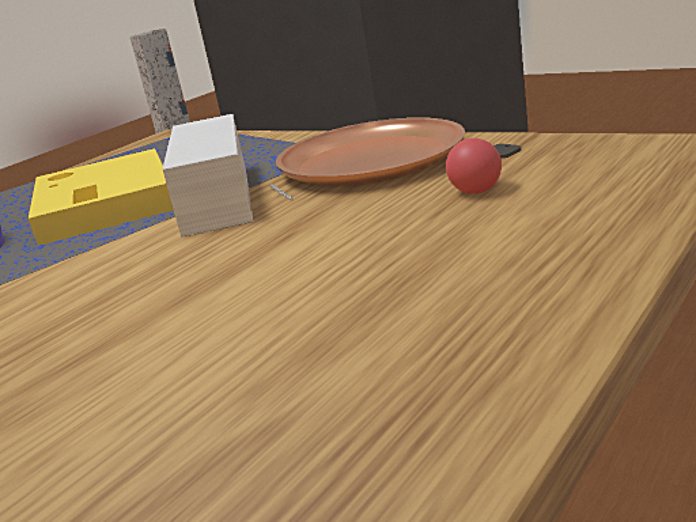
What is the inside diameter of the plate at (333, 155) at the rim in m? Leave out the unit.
0.156
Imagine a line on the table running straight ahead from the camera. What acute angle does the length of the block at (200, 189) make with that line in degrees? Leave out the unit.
5
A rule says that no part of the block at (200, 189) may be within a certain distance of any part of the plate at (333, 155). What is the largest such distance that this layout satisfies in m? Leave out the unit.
0.028
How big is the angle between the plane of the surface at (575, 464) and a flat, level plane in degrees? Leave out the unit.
90
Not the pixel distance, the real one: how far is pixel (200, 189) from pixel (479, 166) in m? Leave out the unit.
0.203
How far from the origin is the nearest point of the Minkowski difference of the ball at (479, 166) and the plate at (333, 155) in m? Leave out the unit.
0.037
